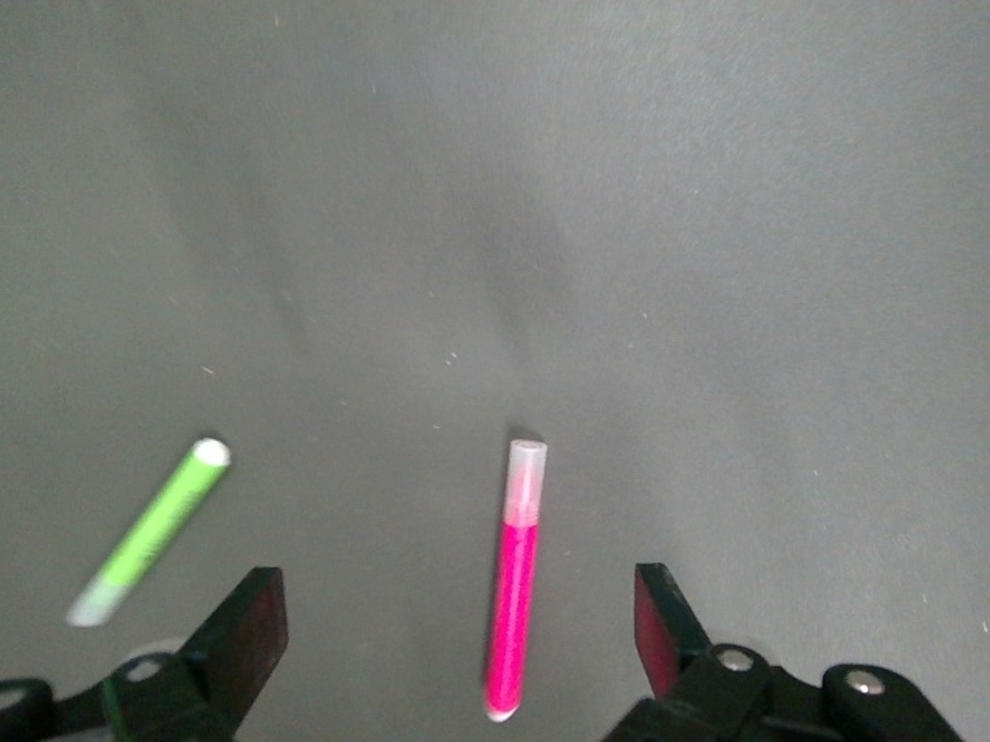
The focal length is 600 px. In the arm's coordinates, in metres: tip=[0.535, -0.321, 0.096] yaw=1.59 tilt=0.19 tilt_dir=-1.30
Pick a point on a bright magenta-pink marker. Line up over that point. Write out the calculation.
Bright magenta-pink marker: at (528, 455)
Where the gripper would land: (518, 491)
Gap right in the image ≈ 0.004 m
Gap up in the image ≈ 0.016 m
Image right, in the arm's axes = (cos(yaw), sin(yaw)) = (cos(1.59), sin(1.59)) = (-0.019, 1.000)
Image up, in the arm's axes = (-sin(yaw), cos(yaw)) = (-1.000, -0.019)
Move = gap right × image right + gap up × image up = 0.004 × (-0.019, 1.000) + 0.016 × (-1.000, -0.019) = (-0.016, 0.004) m
Target = tip + move = (0.535, -0.321) + (-0.016, 0.004) = (0.519, -0.317) m
Length of the move = √((-0.016)² + 0.004²) = 0.016 m
Lined up already (within 0.02 m)? 0.016 < 0.02, so yes
